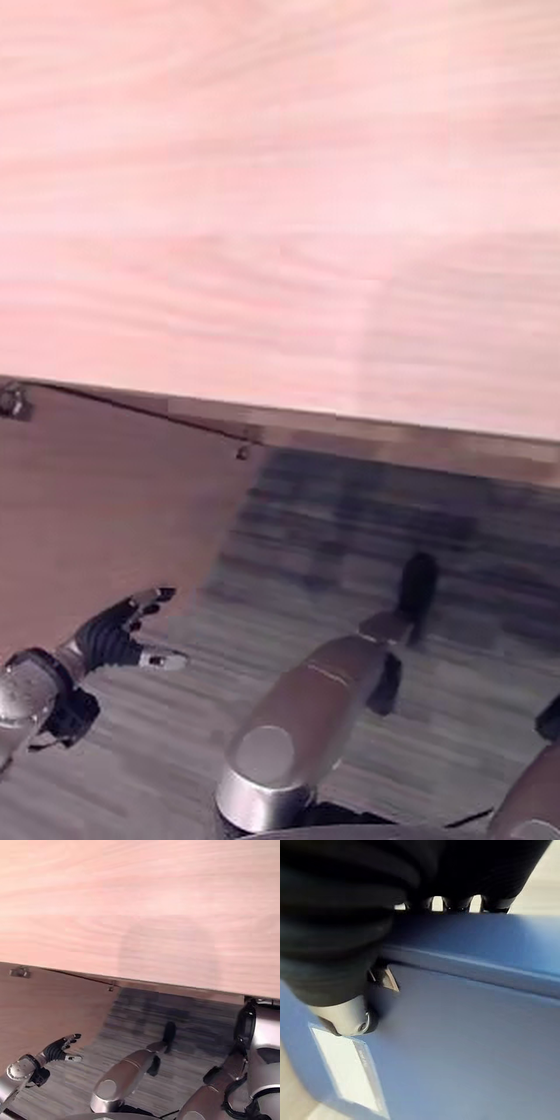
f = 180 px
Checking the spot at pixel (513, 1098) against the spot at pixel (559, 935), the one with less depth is the spot at pixel (559, 935).
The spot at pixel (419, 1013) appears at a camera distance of 3.8 in.
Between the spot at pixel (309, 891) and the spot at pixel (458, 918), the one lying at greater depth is the spot at pixel (458, 918).
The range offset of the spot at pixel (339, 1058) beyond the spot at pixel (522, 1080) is 1.7 in.
